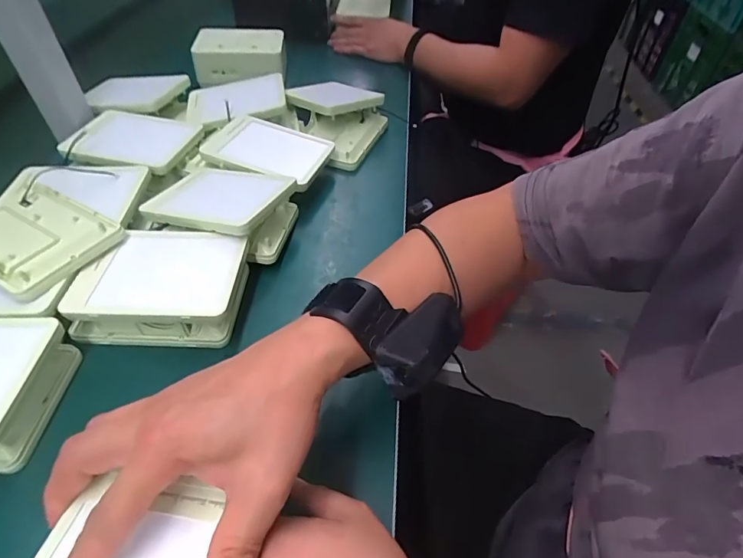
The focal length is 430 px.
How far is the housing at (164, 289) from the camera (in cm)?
39.1
